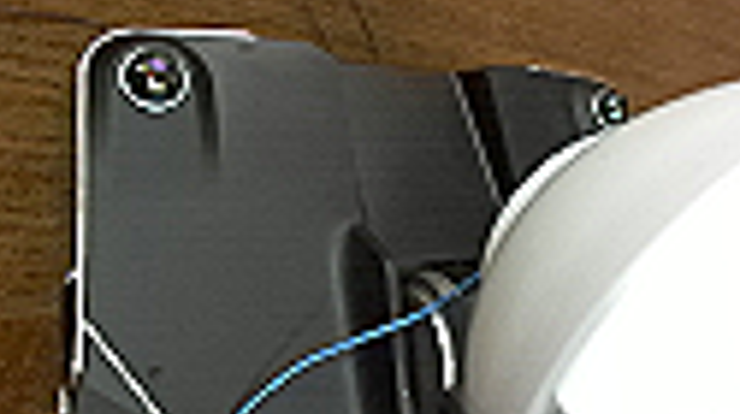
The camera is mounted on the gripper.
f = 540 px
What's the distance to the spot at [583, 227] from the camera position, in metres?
0.12 metres
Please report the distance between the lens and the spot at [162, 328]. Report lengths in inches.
16 inches
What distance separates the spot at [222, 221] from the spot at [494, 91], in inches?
14 inches
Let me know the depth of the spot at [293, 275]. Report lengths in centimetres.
45 centimetres
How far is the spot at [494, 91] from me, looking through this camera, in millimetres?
623 millimetres
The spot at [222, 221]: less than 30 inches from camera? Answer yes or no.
yes
